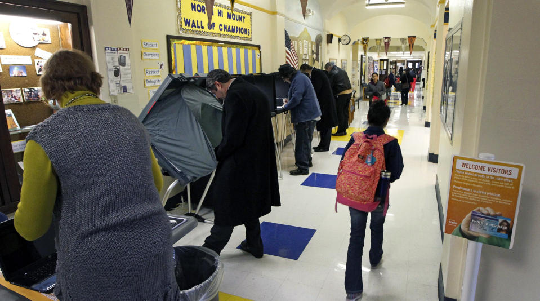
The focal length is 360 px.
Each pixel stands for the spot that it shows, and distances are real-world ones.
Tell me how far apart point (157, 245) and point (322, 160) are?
4795 mm

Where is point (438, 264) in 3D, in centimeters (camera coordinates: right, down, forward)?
(131, 88, 278)

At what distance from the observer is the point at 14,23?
268 centimetres

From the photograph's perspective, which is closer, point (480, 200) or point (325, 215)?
point (480, 200)

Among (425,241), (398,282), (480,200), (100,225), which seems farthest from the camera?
(425,241)

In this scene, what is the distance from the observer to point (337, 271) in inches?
106

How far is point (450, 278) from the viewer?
84.0 inches

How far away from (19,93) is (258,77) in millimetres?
2958

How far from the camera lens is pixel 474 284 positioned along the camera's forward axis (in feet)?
5.49

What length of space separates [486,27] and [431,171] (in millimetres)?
3817

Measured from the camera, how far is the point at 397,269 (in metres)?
2.70

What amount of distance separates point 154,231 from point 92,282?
24 centimetres

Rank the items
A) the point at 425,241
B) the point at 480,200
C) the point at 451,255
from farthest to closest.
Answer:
the point at 425,241, the point at 451,255, the point at 480,200

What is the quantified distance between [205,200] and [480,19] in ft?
10.3

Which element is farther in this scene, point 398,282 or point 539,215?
point 398,282

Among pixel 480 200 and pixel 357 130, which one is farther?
pixel 357 130

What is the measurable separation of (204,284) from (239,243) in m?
1.57

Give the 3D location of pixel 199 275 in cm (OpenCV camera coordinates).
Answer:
(-37, 65, 187)

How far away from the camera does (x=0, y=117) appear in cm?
259

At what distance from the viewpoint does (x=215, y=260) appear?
183 centimetres

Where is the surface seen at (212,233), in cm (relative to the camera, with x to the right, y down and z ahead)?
(-42, 60, 261)

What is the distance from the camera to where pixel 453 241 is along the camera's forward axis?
6.73 feet

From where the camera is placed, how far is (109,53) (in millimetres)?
3156
